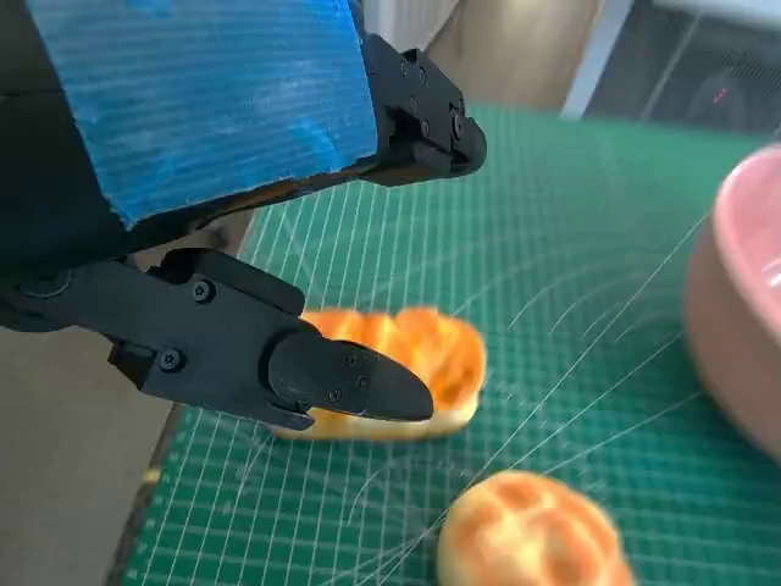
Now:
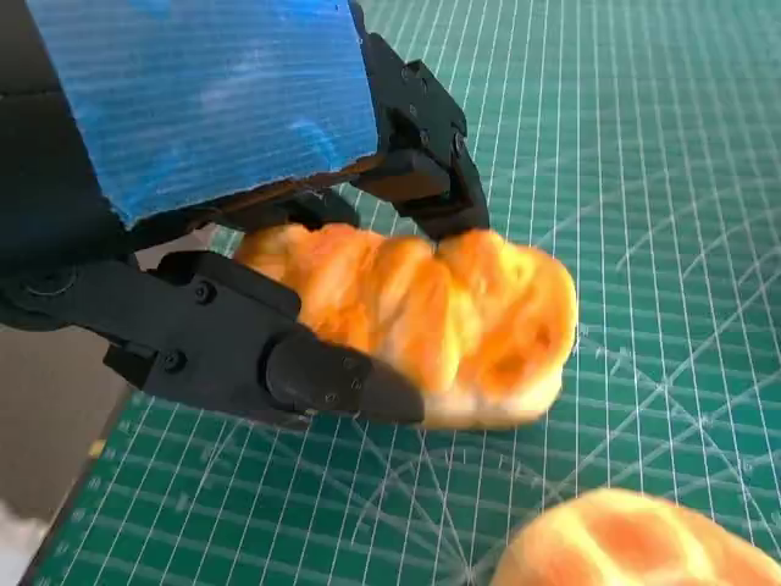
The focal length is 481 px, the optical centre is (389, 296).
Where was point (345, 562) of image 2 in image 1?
[346, 535]
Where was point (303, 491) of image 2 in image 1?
[312, 491]
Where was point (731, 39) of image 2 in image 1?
[581, 157]
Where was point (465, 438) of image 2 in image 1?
[417, 449]
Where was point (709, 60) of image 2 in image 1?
[567, 172]
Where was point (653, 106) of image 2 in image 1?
[526, 207]
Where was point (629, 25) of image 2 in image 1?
[514, 141]
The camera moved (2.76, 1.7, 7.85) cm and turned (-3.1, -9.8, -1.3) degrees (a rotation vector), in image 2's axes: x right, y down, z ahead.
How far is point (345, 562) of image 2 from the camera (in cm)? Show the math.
In image 1: (346, 535)
Lens distortion: small
Corrected for the turn = (346, 535) rotated by (3.1, 9.8, 1.3) degrees = (424, 503)
Parallax in x = 424 − 345 = 79 px
Pixels from centre = 424 − 389 = 35 px
Depth = (focal length × move right − pixels from centre × move ahead) ÷ parallax = (481 × 2.76 − 35 × 7.85) ÷ 79 = (1327.56 − 274.75) ÷ 79 = 1052.81 ÷ 79 = 13.3 cm
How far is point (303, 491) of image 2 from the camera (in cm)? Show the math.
In image 1: (312, 491)
Lens distortion: small
Corrected for the turn = (312, 491) rotated by (3.1, 9.8, 1.3) degrees = (392, 458)
Parallax in x = 392 − 303 = 89 px
Pixels from centre = 392 − 389 = 3 px
Depth = (focal length × move right − pixels from centre × move ahead) ÷ parallax = (481 × 2.76 − 3 × 7.85) ÷ 89 = (1327.56 − 23.55) ÷ 89 = 1304.01 ÷ 89 = 14.7 cm
